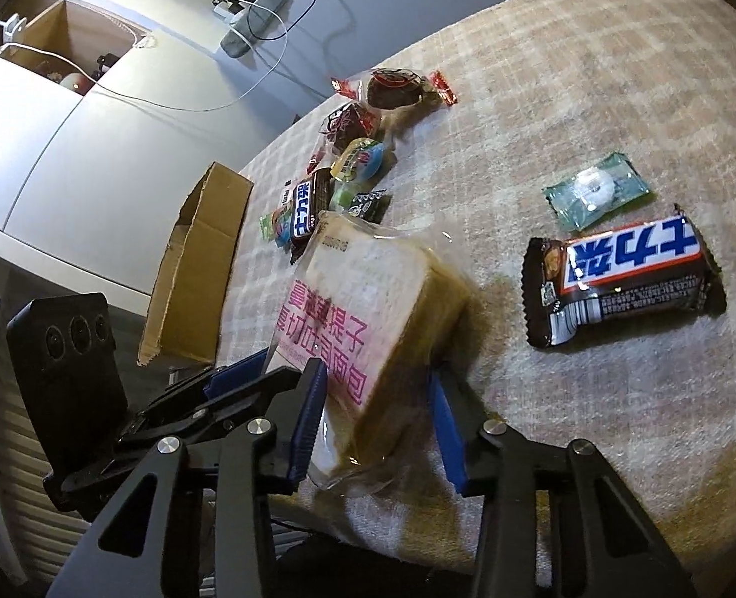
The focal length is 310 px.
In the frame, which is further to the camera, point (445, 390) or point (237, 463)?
point (445, 390)

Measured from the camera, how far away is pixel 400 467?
0.122 metres

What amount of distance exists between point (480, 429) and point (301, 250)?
174 mm

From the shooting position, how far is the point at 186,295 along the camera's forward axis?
0.883 feet

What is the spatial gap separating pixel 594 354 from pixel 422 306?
66mm

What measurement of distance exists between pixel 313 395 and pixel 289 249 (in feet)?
0.575

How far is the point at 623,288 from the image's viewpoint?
7.0 centimetres

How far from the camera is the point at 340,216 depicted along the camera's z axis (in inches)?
5.75

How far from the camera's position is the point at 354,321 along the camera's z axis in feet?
0.384

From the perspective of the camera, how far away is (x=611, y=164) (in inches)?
3.53

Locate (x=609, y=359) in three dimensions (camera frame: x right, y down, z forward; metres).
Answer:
(0.084, 0.022, 0.081)

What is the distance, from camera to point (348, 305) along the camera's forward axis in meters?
0.122

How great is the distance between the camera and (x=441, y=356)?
0.120m

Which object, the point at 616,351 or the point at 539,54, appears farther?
the point at 539,54

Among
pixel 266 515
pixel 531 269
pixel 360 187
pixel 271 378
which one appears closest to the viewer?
pixel 266 515

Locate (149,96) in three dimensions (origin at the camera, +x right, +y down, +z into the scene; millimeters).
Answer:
(-472, -429, 422)

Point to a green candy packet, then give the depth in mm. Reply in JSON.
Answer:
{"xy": [595, 190], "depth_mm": 93}

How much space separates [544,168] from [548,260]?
0.056 metres
